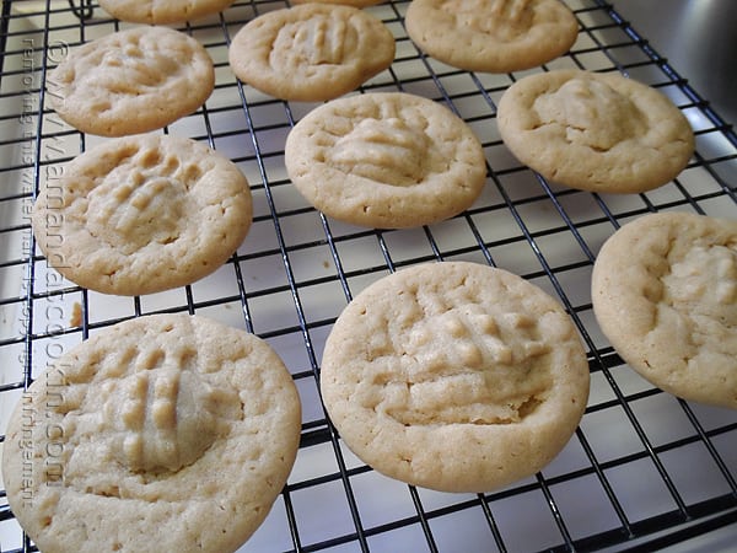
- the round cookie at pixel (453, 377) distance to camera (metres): 0.241
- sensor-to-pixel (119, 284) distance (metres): 0.263
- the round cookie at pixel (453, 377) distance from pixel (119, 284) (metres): 0.092
